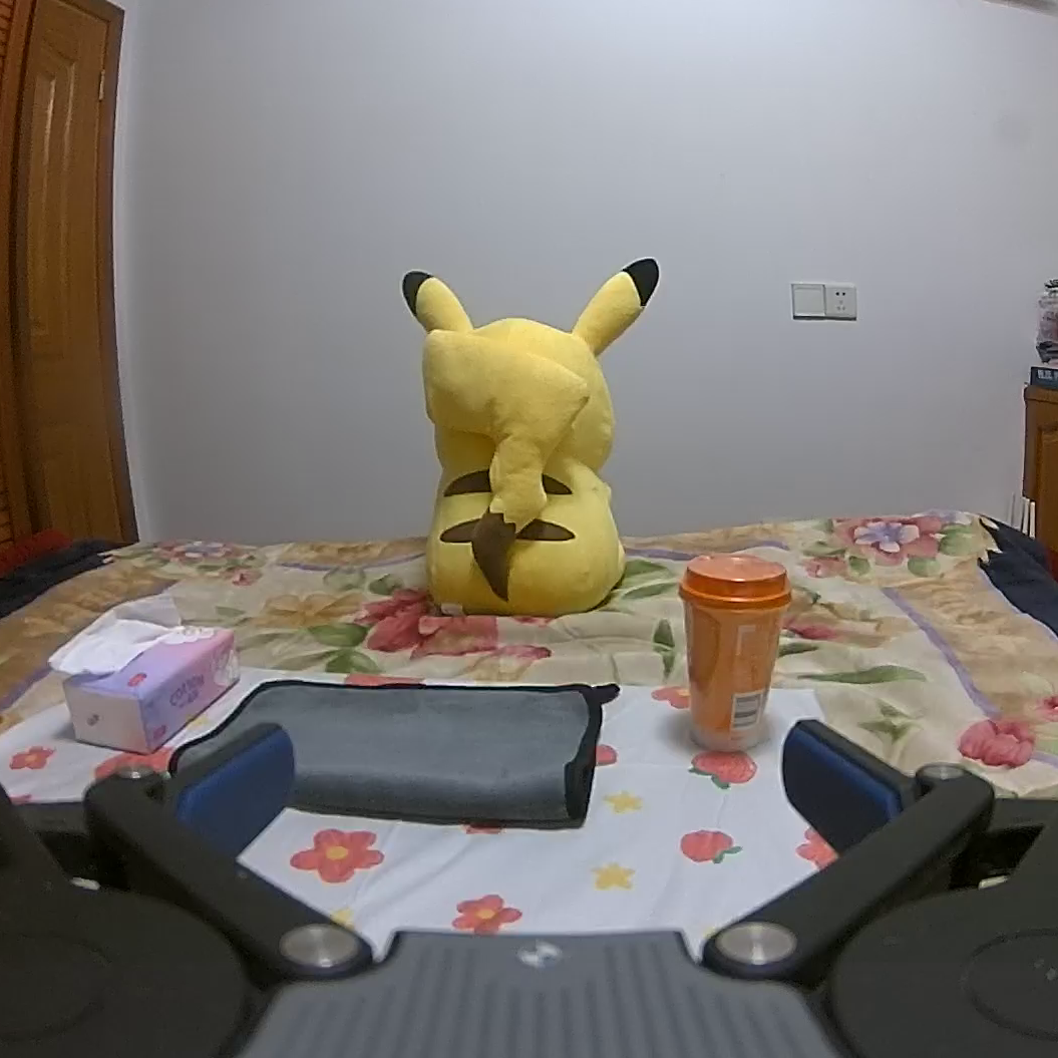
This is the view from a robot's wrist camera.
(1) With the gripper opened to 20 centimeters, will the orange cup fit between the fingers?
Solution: Yep.
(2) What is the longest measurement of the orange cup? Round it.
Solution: Roughly 14 centimeters.
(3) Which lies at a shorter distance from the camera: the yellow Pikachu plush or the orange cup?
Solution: The orange cup.
